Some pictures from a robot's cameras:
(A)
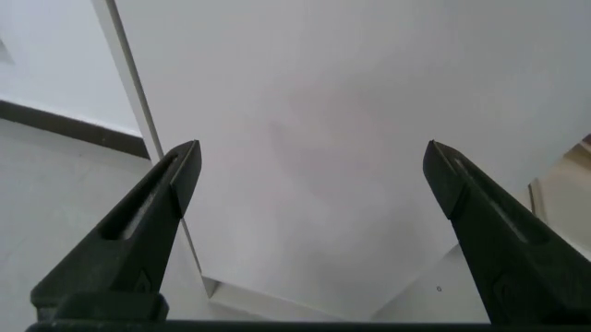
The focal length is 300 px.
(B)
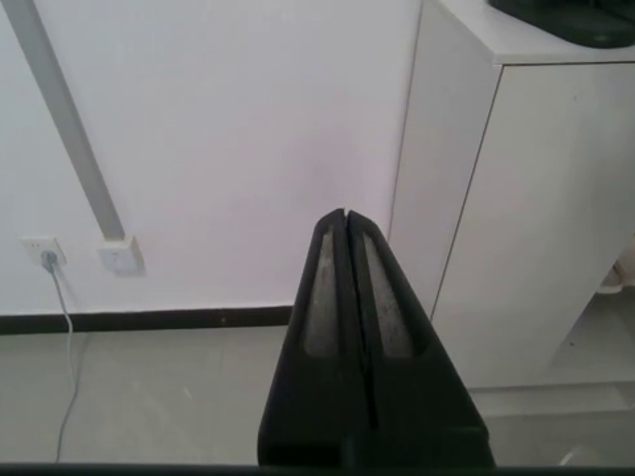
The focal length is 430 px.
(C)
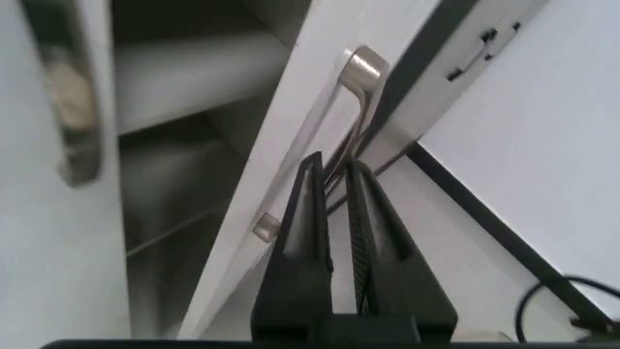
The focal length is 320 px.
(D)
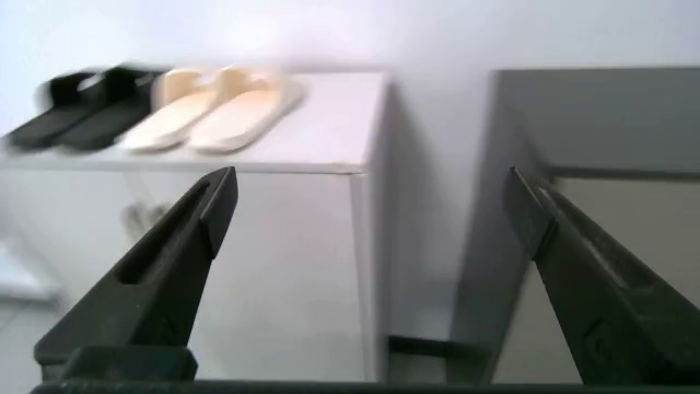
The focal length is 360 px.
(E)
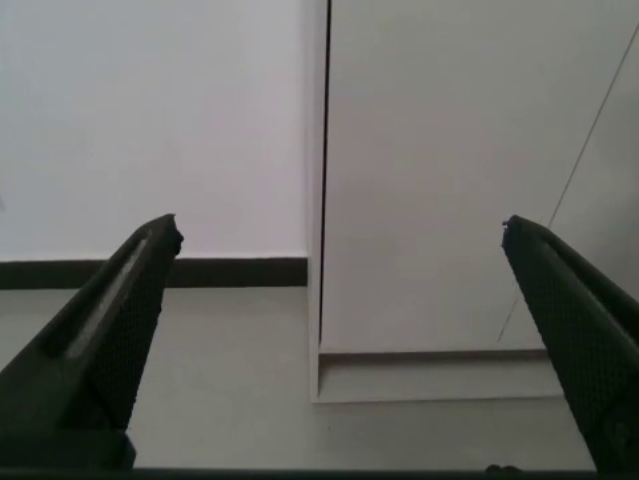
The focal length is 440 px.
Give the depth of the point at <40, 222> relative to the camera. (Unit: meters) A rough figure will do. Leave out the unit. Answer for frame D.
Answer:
0.46
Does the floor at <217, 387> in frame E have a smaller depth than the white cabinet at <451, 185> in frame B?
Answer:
no
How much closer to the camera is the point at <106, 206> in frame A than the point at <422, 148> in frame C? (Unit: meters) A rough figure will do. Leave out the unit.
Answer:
0.43
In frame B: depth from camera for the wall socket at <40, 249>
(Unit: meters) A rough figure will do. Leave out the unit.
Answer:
0.76
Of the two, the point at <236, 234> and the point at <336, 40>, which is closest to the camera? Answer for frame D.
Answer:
point at <236, 234>
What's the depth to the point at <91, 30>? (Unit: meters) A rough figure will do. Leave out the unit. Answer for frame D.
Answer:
0.58
